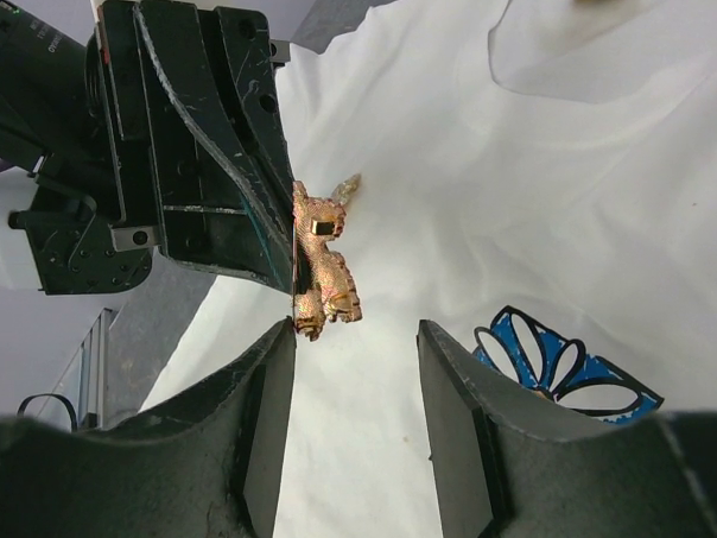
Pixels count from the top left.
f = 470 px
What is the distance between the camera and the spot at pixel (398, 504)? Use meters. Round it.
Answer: 0.22
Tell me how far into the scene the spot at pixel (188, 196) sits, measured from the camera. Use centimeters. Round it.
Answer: 19
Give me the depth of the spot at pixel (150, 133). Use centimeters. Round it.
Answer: 18
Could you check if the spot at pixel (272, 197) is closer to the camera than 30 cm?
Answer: Yes
